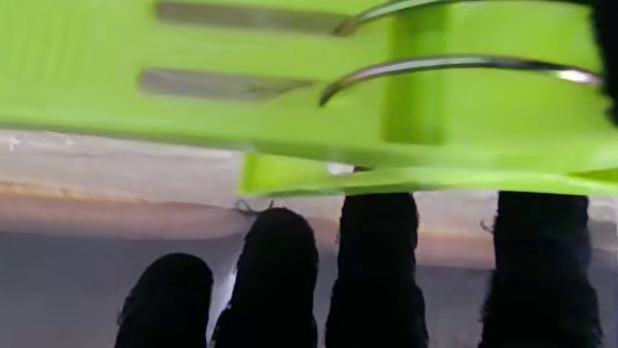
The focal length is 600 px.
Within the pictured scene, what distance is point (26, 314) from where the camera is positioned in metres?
0.48

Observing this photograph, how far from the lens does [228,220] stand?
22.28 inches

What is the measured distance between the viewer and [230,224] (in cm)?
56.6

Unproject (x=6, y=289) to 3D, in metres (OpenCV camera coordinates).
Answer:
(-0.235, 0.088, 0.483)

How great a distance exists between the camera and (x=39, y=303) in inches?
19.12

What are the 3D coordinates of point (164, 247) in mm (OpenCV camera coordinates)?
(-124, 62, 533)

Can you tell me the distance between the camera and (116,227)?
522 millimetres

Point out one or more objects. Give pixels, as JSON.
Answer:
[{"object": "clip", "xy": [284, 69]}]

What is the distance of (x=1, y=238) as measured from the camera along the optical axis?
1.624ft

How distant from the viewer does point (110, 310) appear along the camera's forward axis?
1.639ft

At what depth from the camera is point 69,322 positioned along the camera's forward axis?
48.7cm
